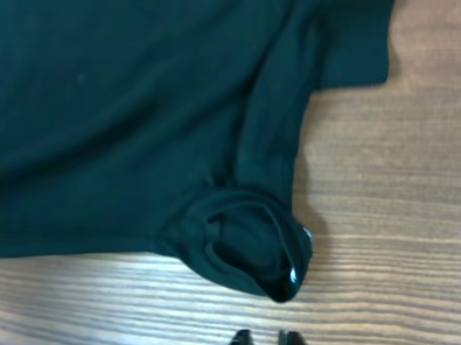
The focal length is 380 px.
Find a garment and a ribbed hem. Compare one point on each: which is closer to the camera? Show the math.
Garment: pixel (105, 112), depth ~ 38.3 cm
Ribbed hem: pixel (356, 18), depth ~ 32.0 cm
Compare the depths: 32.0 < 38.3
Closer: ribbed hem
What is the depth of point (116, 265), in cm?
38.4
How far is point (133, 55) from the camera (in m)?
0.383
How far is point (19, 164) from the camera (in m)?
0.408
